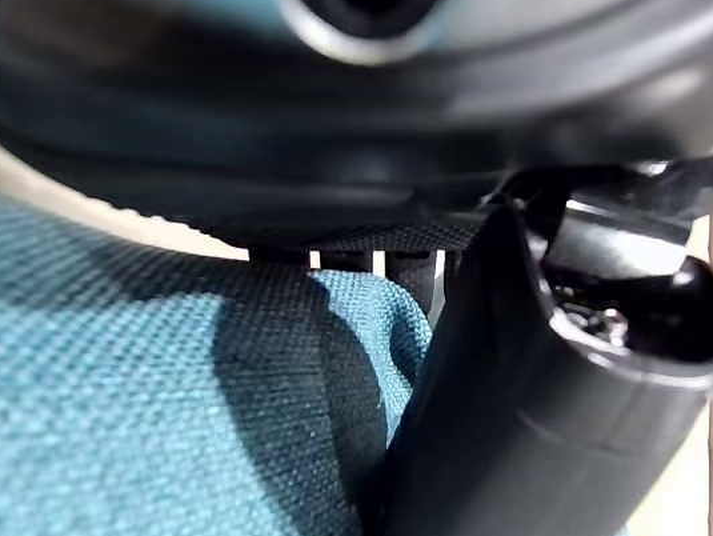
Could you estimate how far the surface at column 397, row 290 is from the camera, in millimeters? 113 millimeters
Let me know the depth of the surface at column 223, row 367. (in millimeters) 70 millimeters
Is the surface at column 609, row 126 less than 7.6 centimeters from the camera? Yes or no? yes
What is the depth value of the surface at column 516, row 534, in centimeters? 6.9 centimeters
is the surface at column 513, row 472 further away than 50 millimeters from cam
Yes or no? yes
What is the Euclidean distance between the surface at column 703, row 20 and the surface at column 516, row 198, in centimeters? 3.4 centimeters
